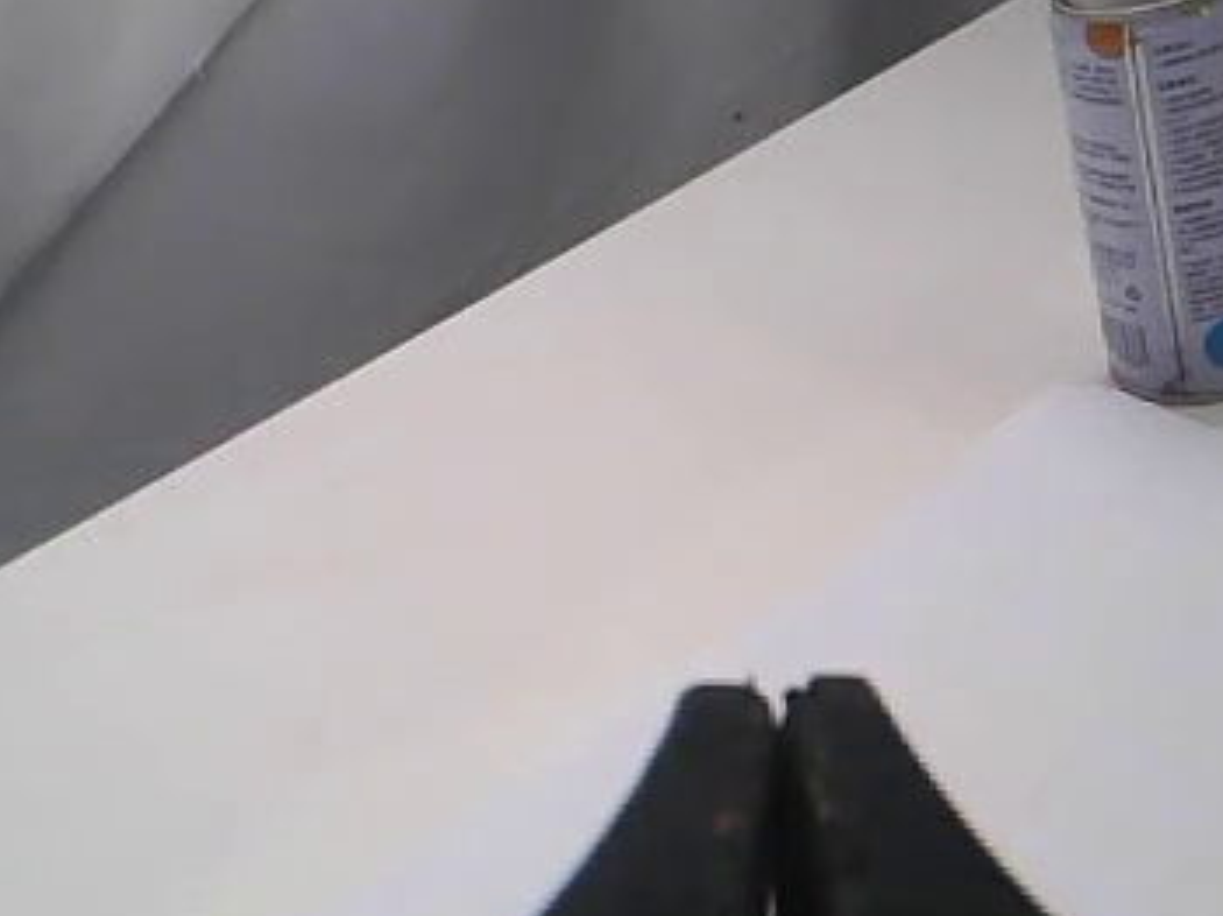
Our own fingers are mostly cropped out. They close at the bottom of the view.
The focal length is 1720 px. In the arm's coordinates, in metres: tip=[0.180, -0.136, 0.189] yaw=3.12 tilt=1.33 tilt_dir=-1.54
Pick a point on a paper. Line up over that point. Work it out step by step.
Paper: pixel (1189, 739)
Where the gripper would land: below the image
Offset right in the image ≈ 0.054 m
Offset up in the image ≈ 0.215 m
Image right, in the arm's axes = (cos(yaw), sin(yaw)) = (cos(3.12), sin(3.12)) = (-1.000, 0.022)
Image up, in the arm's axes = (-sin(yaw), cos(yaw)) = (-0.022, -1.000)
Move = offset right × image right + offset up × image up = 0.054 × (-1.000, 0.022) + 0.215 × (-0.022, -1.000) = (-0.059, -0.214) m
Target = tip + move = (0.180, -0.136) + (-0.059, -0.214) = (0.121, -0.350) m
Distance to move = √((-0.059)² + (-0.214)²) = 0.222 m
Lined up already (within 0.02 m)? 0.222 ≥ 0.02, so no
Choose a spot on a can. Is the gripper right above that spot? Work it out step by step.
Can: pixel (1175, 180)
Where the gripper would land: below the image
Offset right in the image ≈ 0.087 m
Offset up in the image ≈ 0.366 m
Image right, in the arm's axes = (cos(yaw), sin(yaw)) = (cos(3.12), sin(3.12)) = (-1.000, 0.022)
Image up, in the arm's axes = (-sin(yaw), cos(yaw)) = (-0.022, -1.000)
Move = offset right × image right + offset up × image up = 0.087 × (-1.000, 0.022) + 0.366 × (-0.022, -1.000) = (-0.095, -0.364) m
Target = tip + move = (0.180, -0.136) + (-0.095, -0.364) = (0.085, -0.500) m
Distance to move = √((-0.095)² + (-0.364)²) = 0.376 m
Lined up (within 0.02 m)? 0.376 ≥ 0.02, so no
